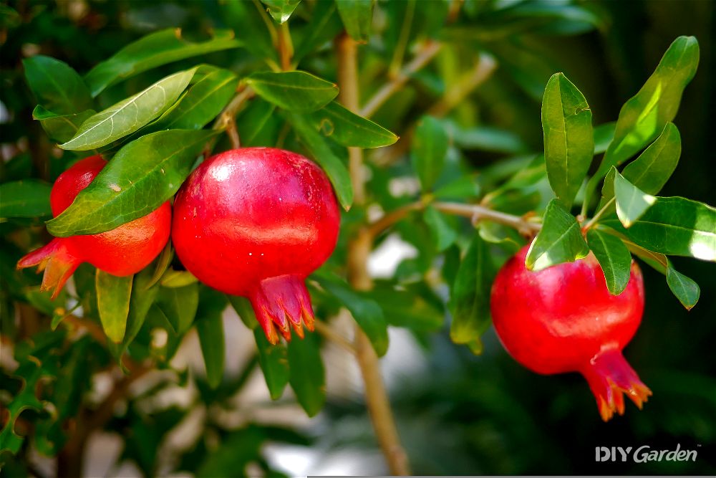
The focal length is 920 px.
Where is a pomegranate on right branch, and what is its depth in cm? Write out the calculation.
Location: (572, 324)
Edges: (500, 270), (651, 392)
Span in pixels = sqrt((651 - 500)^2 + (392 - 270)^2) = 194 px
Actual span: about 8.3 cm
Depth = focal length * actual span / span in pixels = 920 * 8.3 / 194 = 39.4 cm
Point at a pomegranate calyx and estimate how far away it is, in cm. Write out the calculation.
Location: (613, 383)
Edges: (596, 355), (640, 409)
Span in pixels = sqrt((640 - 596)^2 + (409 - 355)^2) = 70 px
Actual span: about 3.0 cm
Depth = focal length * actual span / span in pixels = 920 * 3.0 / 70 = 39.4 cm
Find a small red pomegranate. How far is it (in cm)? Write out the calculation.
Location: (258, 231)
Edges: (226, 152), (301, 335)
Span in pixels = sqrt((301 - 226)^2 + (335 - 152)^2) = 198 px
Actual span: about 7.9 cm
Depth = focal length * actual span / span in pixels = 920 * 7.9 / 198 = 36.7 cm
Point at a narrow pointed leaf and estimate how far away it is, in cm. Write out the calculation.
Location: (133, 183)
Edges: (53, 234), (215, 131)
Span in pixels = sqrt((215 - 53)^2 + (234 - 131)^2) = 192 px
Actual span: about 7.6 cm
Depth = focal length * actual span / span in pixels = 920 * 7.6 / 192 = 36.4 cm
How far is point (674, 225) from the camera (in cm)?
37.2
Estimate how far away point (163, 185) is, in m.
0.371
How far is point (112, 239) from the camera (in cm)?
36.4
